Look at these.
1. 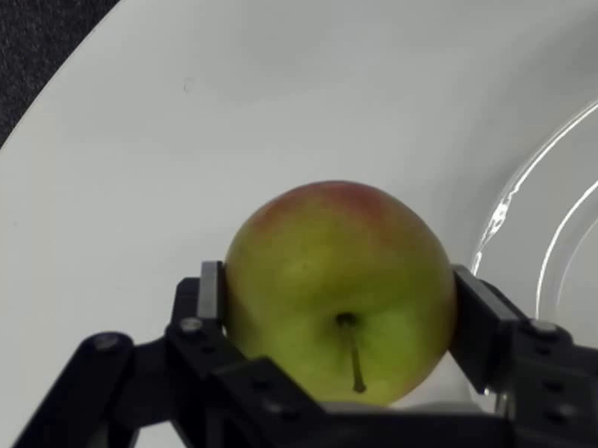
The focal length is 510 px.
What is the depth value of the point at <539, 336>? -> Around 128 mm.
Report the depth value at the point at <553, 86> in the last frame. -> 259 mm from the camera.
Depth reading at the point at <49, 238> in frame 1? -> 305 mm.
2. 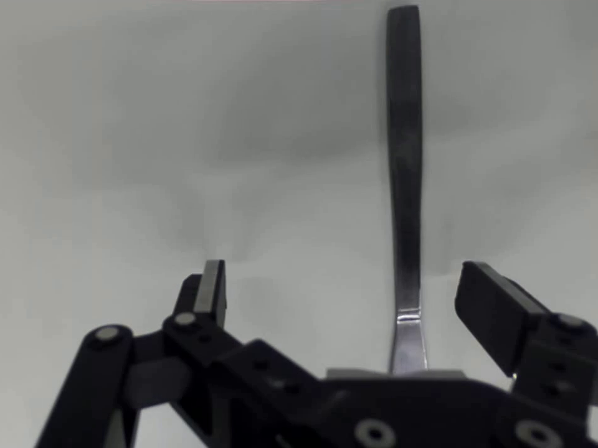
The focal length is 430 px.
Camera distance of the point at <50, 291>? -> The point at <50, 291> sits about 166 mm away.
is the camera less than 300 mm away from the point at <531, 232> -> yes
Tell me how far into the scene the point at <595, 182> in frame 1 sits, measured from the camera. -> That's 263 mm.
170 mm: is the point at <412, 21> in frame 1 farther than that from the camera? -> yes
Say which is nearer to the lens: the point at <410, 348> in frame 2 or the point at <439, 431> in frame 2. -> The point at <439, 431> in frame 2 is nearer.
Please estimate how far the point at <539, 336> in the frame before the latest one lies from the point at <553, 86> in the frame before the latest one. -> Estimated: 172 mm.
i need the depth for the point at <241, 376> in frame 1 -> Approximately 95 mm.
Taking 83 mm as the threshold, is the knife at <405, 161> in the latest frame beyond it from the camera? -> yes
